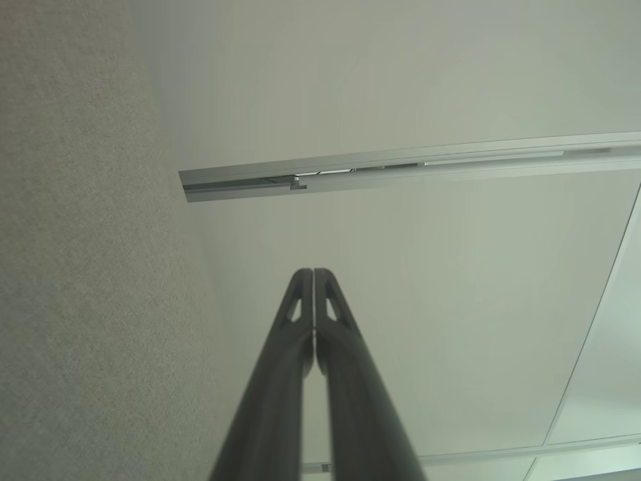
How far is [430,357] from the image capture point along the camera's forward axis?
3.018 feet

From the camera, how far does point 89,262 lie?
19.2 cm

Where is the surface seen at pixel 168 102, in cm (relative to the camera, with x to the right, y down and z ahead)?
(-28.3, -25.8, 61.5)

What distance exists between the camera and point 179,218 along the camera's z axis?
33.9 cm

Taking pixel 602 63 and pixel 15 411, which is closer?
pixel 15 411

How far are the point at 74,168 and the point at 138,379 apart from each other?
14.7cm

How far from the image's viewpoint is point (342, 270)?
786 millimetres

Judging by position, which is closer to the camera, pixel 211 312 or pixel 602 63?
pixel 211 312

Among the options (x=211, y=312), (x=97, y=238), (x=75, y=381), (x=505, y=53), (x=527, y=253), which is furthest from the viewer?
(x=527, y=253)

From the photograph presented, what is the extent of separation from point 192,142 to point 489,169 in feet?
1.993

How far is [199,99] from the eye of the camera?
61.5 centimetres

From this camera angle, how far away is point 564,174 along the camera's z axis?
2.300 feet

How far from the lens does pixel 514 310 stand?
85.4cm

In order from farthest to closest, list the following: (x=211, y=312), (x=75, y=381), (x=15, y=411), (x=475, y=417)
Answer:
1. (x=475, y=417)
2. (x=211, y=312)
3. (x=75, y=381)
4. (x=15, y=411)

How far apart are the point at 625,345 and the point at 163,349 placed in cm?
123.3

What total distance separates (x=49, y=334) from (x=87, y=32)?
0.197 meters

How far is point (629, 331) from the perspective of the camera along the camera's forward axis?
2.925 feet

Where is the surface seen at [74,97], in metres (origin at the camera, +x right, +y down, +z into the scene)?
(-0.148, -0.087, 0.195)

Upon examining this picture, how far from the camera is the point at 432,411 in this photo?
102.1 centimetres

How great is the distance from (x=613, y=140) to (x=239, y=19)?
2.517 feet

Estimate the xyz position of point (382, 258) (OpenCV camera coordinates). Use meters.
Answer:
(0.149, 0.043, 0.777)

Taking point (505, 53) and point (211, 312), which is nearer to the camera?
point (211, 312)

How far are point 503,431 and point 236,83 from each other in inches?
51.87
